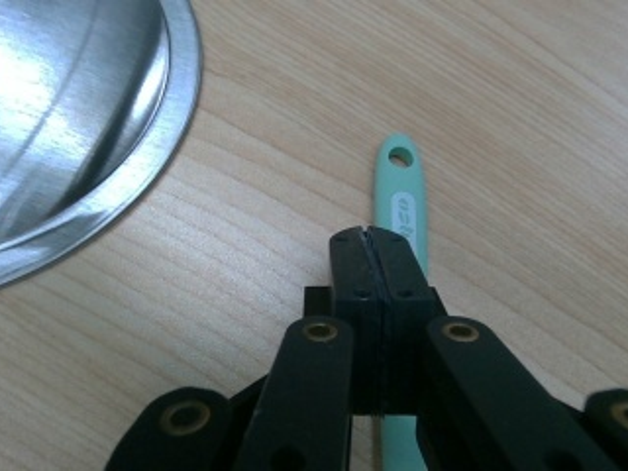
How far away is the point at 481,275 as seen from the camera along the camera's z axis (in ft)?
0.406

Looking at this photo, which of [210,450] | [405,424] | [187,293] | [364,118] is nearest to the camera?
[210,450]

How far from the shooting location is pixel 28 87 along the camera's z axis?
12.7 cm

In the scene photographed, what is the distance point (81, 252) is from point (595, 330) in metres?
0.147

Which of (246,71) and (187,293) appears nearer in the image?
(187,293)

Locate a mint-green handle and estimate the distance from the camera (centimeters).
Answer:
(403,197), 12.3 centimeters

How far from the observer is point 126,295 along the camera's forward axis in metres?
0.113

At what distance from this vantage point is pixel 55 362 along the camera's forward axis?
10.7 cm

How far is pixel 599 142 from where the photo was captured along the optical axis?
0.471 ft

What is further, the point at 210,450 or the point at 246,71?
the point at 246,71

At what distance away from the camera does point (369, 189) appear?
130 mm

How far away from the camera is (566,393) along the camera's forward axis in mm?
115

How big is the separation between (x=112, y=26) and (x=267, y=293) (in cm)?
9.9

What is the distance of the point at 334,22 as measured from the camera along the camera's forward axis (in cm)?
15.0

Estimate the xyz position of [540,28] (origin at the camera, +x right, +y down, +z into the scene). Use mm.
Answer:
(87, -79, 159)

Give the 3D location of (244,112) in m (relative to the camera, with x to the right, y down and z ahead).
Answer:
(-0.022, -0.039, 0.135)

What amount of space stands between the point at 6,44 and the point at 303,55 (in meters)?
0.090

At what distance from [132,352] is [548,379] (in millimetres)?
111
